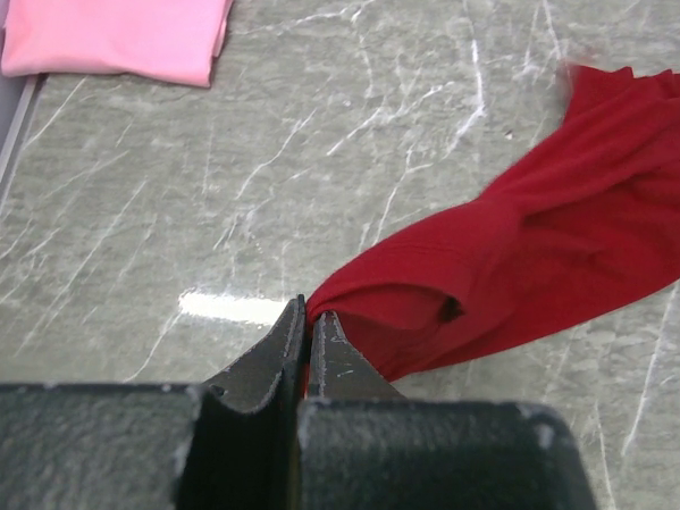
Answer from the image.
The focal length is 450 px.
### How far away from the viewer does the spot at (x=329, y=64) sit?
19.4 inches.

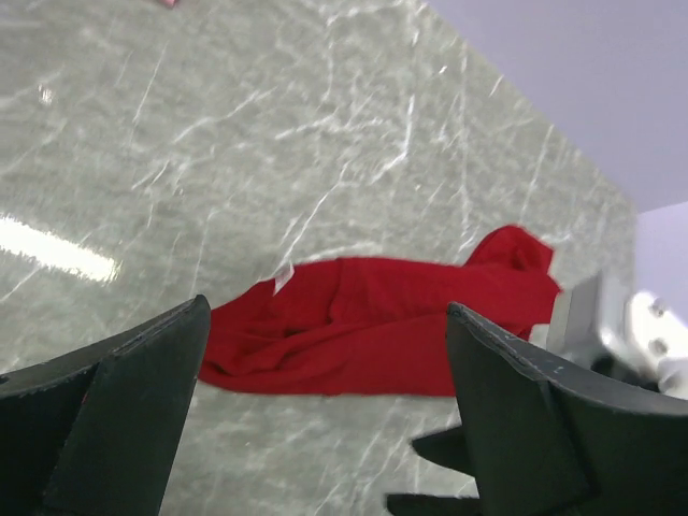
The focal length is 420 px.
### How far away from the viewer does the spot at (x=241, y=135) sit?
16.0 inches.

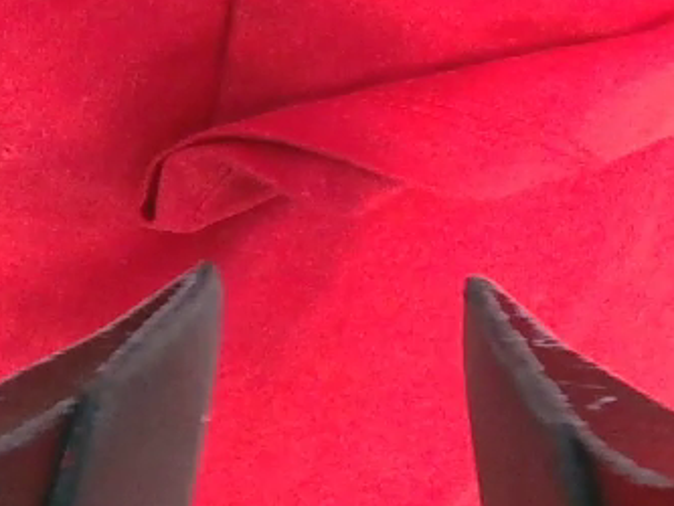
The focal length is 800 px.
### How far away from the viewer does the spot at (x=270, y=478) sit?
10.7 inches.

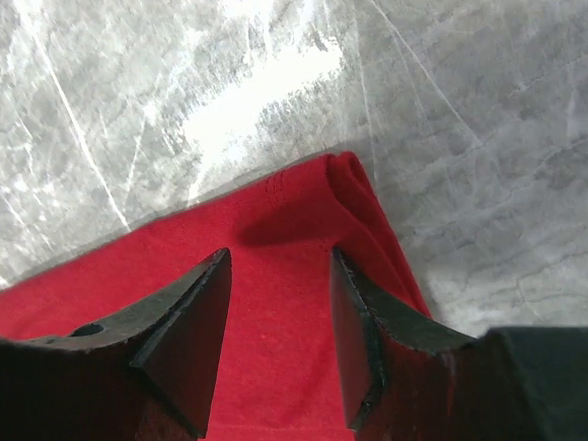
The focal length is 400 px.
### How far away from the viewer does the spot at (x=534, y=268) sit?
5.1 inches.

